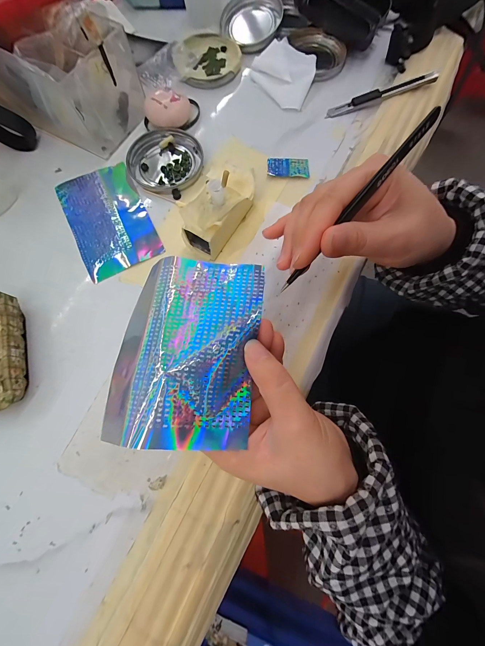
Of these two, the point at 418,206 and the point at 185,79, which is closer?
the point at 418,206

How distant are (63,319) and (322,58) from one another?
0.43 metres

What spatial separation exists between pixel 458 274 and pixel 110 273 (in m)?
0.30

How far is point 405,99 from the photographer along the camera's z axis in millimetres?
289

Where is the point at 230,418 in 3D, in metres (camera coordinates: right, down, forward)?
(-0.007, 0.060, 0.154)

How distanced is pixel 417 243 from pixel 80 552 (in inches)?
12.74

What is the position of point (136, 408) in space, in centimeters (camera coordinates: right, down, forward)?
(-6.1, 5.0, 14.6)

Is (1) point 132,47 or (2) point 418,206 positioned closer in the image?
(2) point 418,206

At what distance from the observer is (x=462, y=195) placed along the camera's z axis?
188 mm

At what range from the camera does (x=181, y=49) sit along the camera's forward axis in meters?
0.31

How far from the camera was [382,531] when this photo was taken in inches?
5.76

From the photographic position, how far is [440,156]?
141.2cm

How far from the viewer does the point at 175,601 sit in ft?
0.56

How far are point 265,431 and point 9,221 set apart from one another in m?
0.33

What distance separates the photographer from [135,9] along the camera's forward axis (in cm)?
35.4

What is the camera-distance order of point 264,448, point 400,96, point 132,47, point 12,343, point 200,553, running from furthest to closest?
1. point 132,47
2. point 400,96
3. point 12,343
4. point 200,553
5. point 264,448

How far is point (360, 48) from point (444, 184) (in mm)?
250

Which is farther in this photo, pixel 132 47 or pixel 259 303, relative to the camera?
pixel 132 47

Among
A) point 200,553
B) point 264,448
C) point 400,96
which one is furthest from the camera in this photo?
point 400,96

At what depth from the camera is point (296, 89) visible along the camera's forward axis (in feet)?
0.97

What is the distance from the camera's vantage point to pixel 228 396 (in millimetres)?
157

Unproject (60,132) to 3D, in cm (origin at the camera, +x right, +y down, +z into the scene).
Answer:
(-20.2, -21.1, 29.0)

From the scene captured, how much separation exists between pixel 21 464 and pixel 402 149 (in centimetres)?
34.9
